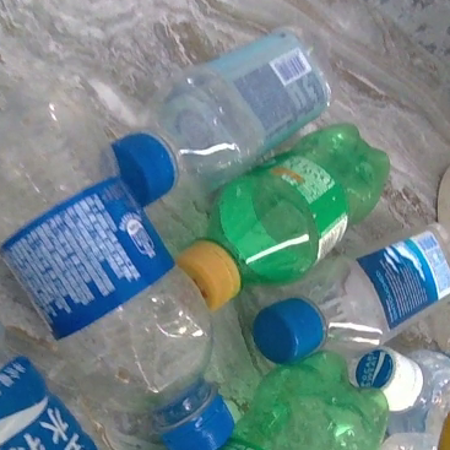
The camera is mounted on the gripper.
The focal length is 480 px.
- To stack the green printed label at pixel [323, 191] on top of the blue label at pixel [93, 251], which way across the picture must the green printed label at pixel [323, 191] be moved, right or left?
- left
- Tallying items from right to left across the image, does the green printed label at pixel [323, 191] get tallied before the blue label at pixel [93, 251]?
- yes
